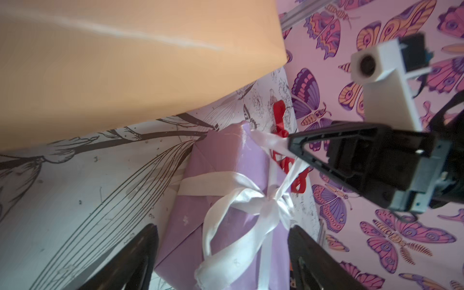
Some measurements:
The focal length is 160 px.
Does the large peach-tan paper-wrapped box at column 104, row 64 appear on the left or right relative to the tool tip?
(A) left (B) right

A

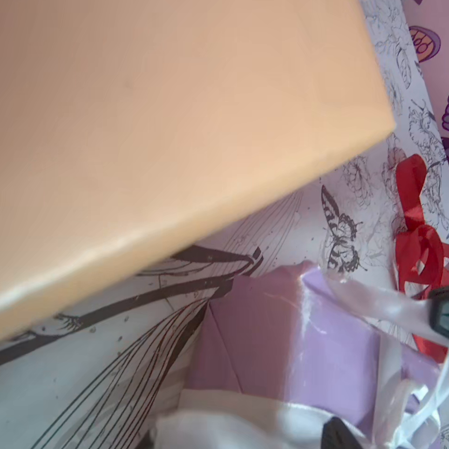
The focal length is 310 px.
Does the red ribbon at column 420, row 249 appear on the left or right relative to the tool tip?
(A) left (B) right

B

